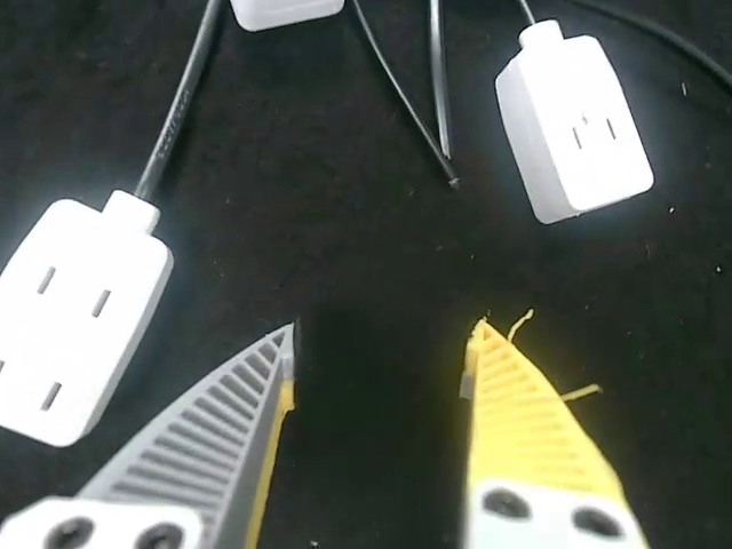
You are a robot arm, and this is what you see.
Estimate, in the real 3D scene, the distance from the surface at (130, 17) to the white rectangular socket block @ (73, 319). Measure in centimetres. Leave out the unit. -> 8.0
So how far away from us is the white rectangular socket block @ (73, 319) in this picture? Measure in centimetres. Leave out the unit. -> 11.2
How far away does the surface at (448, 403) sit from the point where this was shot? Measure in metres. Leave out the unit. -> 0.152
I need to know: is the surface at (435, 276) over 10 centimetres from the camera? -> Yes
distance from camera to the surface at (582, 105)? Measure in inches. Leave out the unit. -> 5.7
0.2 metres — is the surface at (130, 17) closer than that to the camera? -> Yes
